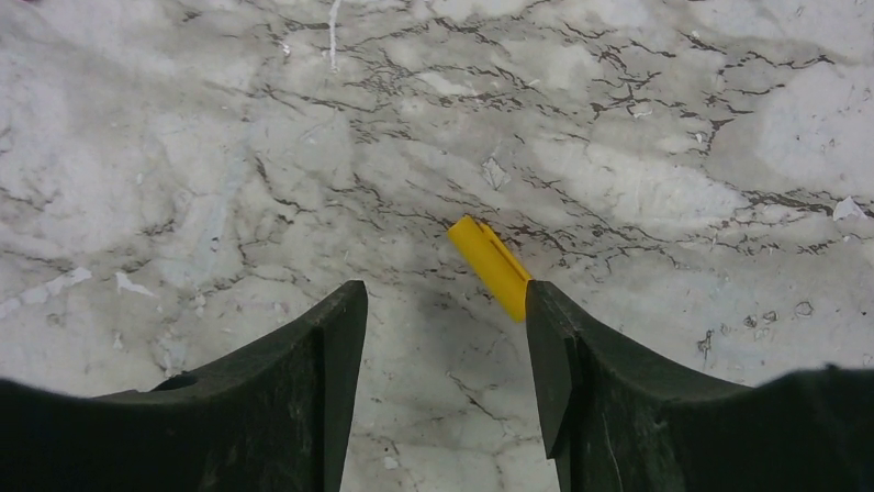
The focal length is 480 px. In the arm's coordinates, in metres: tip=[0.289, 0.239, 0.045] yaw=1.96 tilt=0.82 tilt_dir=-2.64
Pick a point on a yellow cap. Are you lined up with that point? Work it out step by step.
Yellow cap: pixel (499, 269)
Going straight down, the gripper lands at: (459, 274)
Error right in the image ≈ 0.015 m
Error up in the image ≈ 0.003 m
Image right, in the arm's axes = (cos(yaw), sin(yaw)) = (cos(1.96), sin(1.96)) = (-0.379, 0.925)
Image up, in the arm's axes = (-sin(yaw), cos(yaw)) = (-0.925, -0.379)
Move = error right × image right + error up × image up = 0.015 × (-0.379, 0.925) + 0.003 × (-0.925, -0.379) = (-0.008, 0.013) m
New position = tip + move = (0.289, 0.239) + (-0.008, 0.013) = (0.281, 0.252) m
Distance to move = √((-0.008)² + 0.013²) = 0.015 m
Lined up (within 0.02 m)? 0.015 < 0.02, so yes
